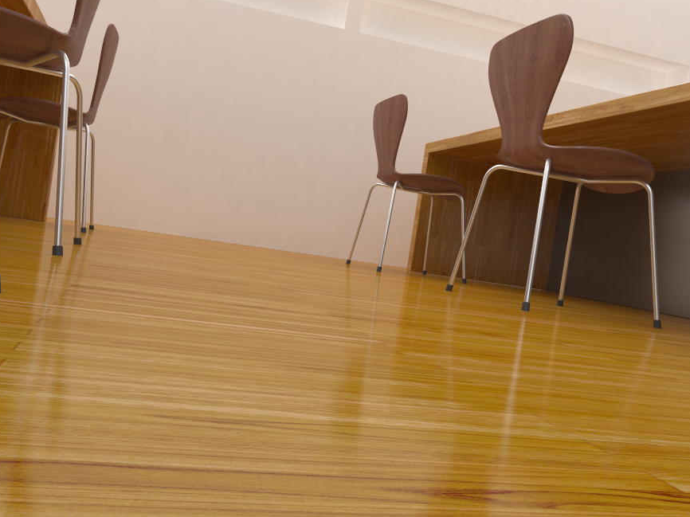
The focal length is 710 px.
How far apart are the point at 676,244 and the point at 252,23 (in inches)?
88.9

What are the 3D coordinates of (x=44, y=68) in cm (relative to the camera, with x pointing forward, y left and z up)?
(139, 60, 38)

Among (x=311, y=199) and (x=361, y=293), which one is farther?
(x=311, y=199)

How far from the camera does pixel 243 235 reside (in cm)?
365

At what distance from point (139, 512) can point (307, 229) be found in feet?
11.6

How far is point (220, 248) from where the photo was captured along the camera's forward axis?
260cm

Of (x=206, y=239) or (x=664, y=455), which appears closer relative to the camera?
(x=664, y=455)

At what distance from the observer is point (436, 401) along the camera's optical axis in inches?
18.4

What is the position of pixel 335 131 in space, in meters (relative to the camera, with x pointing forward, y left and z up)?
(3.75, 0.05, 0.67)

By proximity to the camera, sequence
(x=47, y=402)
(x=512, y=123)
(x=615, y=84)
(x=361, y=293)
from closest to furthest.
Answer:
(x=47, y=402) → (x=361, y=293) → (x=512, y=123) → (x=615, y=84)

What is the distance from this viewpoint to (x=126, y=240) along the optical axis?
211 centimetres

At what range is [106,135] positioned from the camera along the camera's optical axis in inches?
135

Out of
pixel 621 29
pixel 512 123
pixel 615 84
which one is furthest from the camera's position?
pixel 615 84

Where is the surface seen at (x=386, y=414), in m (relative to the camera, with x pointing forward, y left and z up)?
(0.41, -0.02, -0.09)

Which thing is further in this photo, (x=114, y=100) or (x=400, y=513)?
(x=114, y=100)

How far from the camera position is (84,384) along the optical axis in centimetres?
37

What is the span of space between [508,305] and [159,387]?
1.42m

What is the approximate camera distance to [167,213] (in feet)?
11.6

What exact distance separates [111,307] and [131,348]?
0.64ft

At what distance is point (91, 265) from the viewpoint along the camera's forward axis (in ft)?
3.57

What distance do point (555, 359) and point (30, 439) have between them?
0.62 m

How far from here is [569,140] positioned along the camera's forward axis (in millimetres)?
2478

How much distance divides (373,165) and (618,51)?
5.65ft
